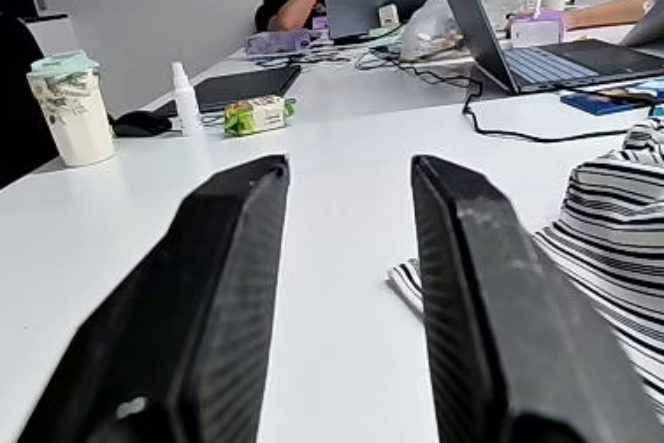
- If only the right half of the picture were kept, would the cup be cropped out?
(A) no
(B) yes
- (B)
- If the laptop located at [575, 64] stays put and the cup is nudged so they separate, which way is the cup nudged, left or right, as the camera sees it?
(A) right
(B) left
- (B)
- If this photo were printed and then turned round through a full circle, which side would the laptop be on, right or left?
(A) left
(B) right
- (B)
